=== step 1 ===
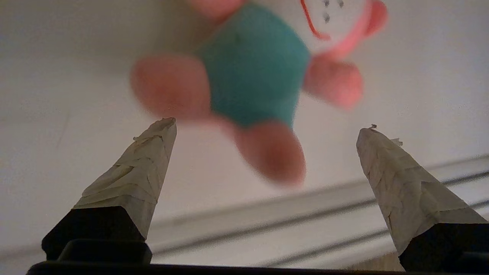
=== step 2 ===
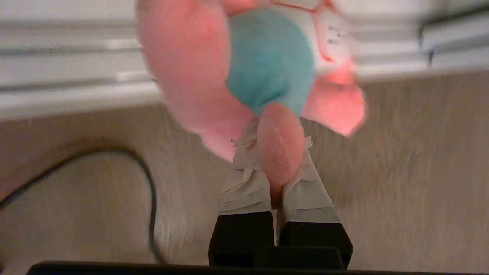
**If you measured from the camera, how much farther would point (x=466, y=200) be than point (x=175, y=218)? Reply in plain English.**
319mm farther.

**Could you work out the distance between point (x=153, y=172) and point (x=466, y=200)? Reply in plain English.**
It comes to 959mm.

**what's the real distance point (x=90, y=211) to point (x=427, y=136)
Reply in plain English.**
Estimated: 848mm.

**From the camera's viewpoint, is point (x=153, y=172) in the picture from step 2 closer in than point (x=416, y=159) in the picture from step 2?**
Yes

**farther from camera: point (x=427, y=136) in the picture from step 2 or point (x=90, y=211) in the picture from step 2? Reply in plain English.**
Point (x=427, y=136) in the picture from step 2 is farther.

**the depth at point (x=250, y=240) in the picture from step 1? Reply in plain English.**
That's 275mm.

